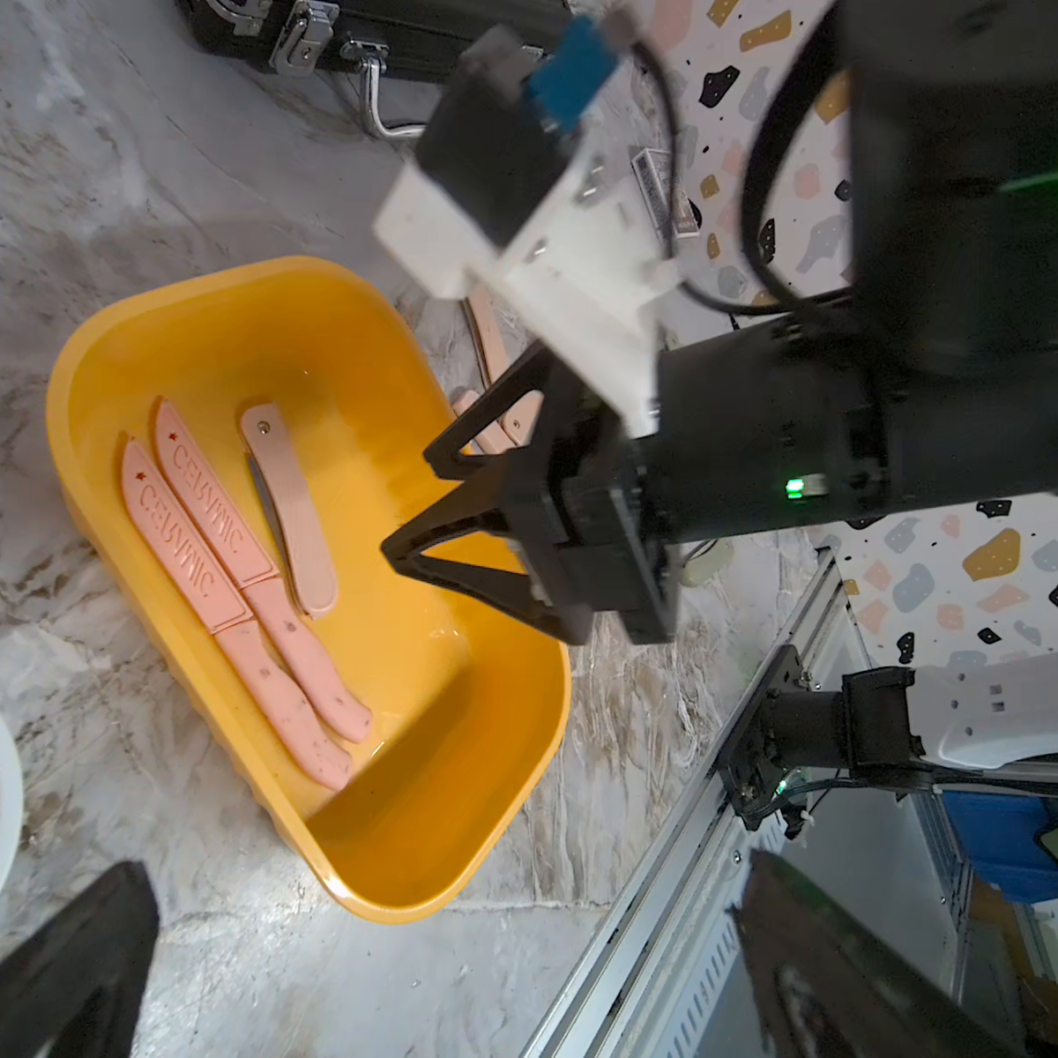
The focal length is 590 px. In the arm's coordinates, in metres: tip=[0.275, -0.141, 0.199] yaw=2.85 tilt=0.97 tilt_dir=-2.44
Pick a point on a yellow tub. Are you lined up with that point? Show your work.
Yellow tub: at (283, 332)
Spot straight below the gripper: (150, 802)
Offset right in the picture ≈ 0.024 m
Offset up in the picture ≈ 0.194 m
Picture right, in the arm's axes = (cos(yaw), sin(yaw)) = (cos(2.85), sin(2.85)) = (-0.958, 0.287)
Picture up, in the arm's axes = (-sin(yaw), cos(yaw)) = (-0.287, -0.958)
Move = offset right × picture right + offset up × picture up = 0.024 × (-0.958, 0.287) + 0.194 × (-0.287, -0.958) = (-0.079, -0.179) m
Target = tip + move = (0.275, -0.141) + (-0.079, -0.179) = (0.196, -0.320) m
Length of the move = √((-0.079)² + (-0.179)²) = 0.196 m
Lined up (within 0.02 m)? 0.196 ≥ 0.02, so no
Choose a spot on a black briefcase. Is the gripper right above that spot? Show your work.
Black briefcase: at (301, 38)
Spot straight below the gripper: (150, 802)
Offset right in the picture ≈ 0.016 m
Offset up in the picture ≈ 0.353 m
Picture right, in the arm's axes = (cos(yaw), sin(yaw)) = (cos(2.85), sin(2.85)) = (-0.958, 0.287)
Picture up, in the arm's axes = (-sin(yaw), cos(yaw)) = (-0.287, -0.958)
Move = offset right × picture right + offset up × picture up = 0.016 × (-0.958, 0.287) + 0.353 × (-0.287, -0.958) = (-0.117, -0.334) m
Target = tip + move = (0.275, -0.141) + (-0.117, -0.334) = (0.158, -0.475) m
Length of the move = √((-0.117)² + (-0.334)²) = 0.354 m
Lined up (within 0.02 m)? 0.354 ≥ 0.02, so no
